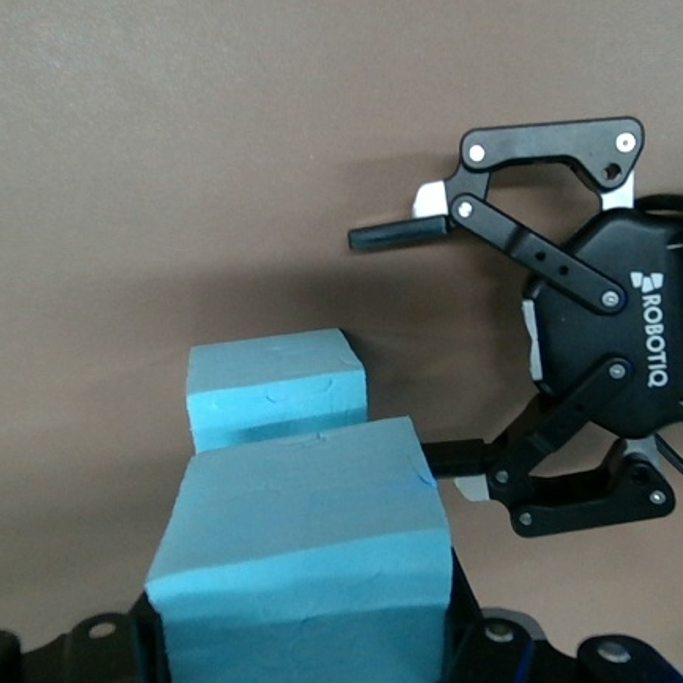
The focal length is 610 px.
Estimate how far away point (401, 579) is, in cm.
12.5
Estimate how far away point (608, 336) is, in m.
0.185
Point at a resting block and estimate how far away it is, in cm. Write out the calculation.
Location: (284, 385)
Edges: (186, 401), (363, 369)
Size in pixels = √((363 − 186)² + (401 − 369)²) = 180 px
Physical size ≈ 6.1 cm
Distance = focal length × physical size ÷ size in pixels = 610 × 6.1 ÷ 180 = 20.7 cm
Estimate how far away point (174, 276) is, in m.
0.246
